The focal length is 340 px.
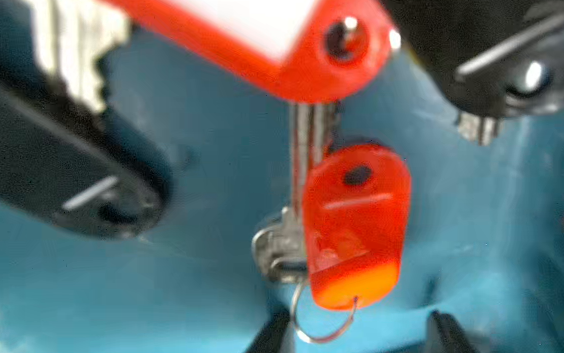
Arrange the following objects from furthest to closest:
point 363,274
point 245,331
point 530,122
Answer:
point 245,331 > point 363,274 > point 530,122

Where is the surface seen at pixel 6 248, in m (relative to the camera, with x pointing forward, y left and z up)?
(0.079, 0.051, -0.012)

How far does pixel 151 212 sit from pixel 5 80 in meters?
0.03

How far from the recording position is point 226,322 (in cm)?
9.7

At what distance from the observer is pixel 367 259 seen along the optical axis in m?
0.07

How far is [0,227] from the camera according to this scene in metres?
0.07

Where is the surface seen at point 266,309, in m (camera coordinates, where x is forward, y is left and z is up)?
(0.094, 0.003, -0.032)

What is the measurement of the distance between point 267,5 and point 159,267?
61 mm

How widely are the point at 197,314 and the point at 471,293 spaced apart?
75 mm

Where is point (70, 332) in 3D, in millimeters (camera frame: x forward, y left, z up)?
(98, 50, -35)

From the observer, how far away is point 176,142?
0.201 ft

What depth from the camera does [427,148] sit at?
0.06 meters

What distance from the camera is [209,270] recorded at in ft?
0.27

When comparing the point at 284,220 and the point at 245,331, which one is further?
the point at 245,331

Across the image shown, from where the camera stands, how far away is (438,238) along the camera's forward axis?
7.6 cm

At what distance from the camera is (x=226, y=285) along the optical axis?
0.09 m

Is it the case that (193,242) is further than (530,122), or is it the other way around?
(193,242)

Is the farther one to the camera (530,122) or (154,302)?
(154,302)

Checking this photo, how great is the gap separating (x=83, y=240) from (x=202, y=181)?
28mm

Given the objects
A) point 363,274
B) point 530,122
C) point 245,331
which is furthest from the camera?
point 245,331

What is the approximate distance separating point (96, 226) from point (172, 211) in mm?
13

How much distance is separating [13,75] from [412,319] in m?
0.10

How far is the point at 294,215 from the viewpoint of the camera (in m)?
0.07
